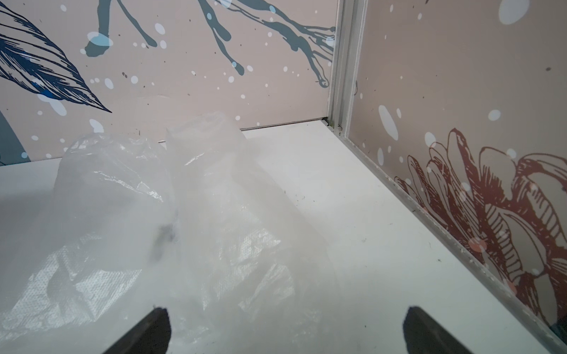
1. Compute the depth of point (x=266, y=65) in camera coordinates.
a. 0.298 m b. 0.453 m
b.
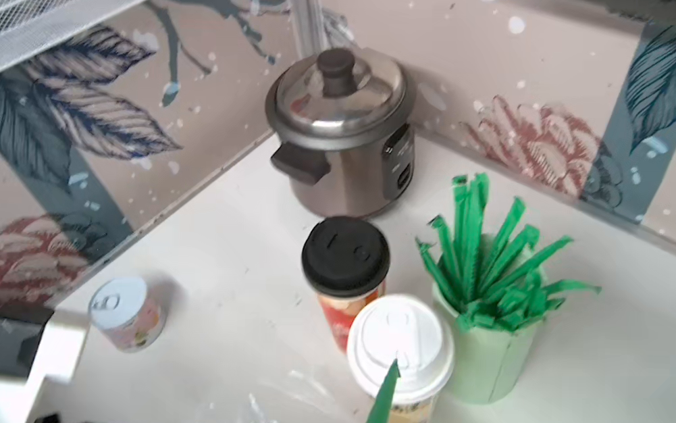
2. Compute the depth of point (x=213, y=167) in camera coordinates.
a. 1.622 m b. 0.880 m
b.
